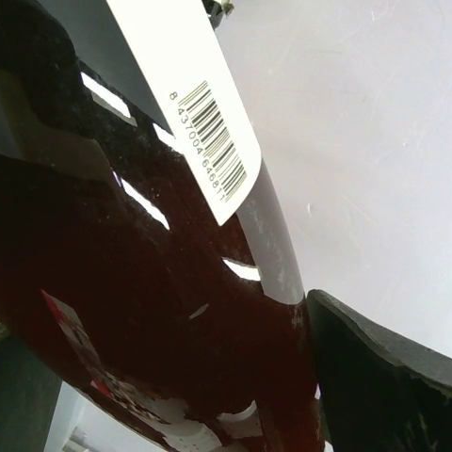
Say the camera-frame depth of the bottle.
7.6 centimetres
